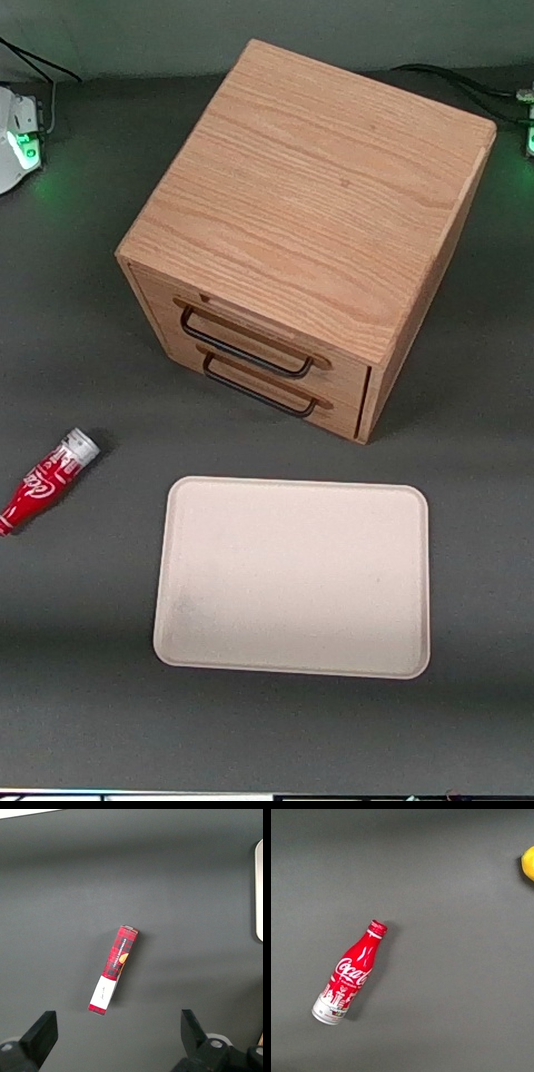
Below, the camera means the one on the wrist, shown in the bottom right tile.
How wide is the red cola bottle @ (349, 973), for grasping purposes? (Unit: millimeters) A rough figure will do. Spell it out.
Fifty-two millimetres.
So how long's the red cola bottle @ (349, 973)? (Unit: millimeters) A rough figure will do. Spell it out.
One hundred ninety-two millimetres.
